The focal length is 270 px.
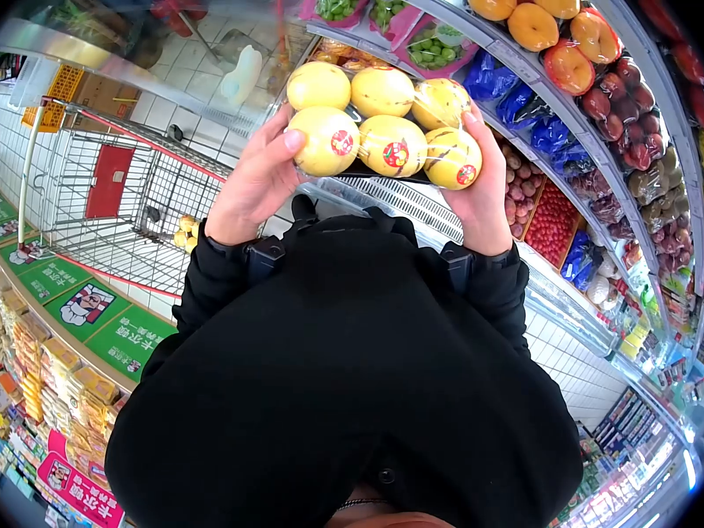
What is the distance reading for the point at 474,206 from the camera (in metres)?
0.259

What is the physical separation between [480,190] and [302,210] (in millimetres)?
1246

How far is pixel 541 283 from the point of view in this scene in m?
0.968

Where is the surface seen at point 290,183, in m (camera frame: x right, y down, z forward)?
(-0.064, -0.085, 0.271)

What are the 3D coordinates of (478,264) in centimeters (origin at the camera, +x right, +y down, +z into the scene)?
(14.8, 0.0, 29.2)

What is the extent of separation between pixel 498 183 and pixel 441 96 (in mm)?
100

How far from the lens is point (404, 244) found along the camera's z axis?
359mm

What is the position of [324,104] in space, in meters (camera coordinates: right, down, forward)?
(-0.023, -0.141, 0.208)

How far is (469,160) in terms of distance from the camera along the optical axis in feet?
0.711

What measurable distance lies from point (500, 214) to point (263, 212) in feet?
0.793

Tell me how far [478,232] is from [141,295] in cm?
196.2

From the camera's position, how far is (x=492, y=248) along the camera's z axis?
0.274 metres

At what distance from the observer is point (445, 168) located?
224 mm

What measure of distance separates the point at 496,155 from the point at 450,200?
0.077 metres

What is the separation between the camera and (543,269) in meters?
0.938

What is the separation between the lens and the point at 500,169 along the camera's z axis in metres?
0.222

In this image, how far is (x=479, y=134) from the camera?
0.218 m
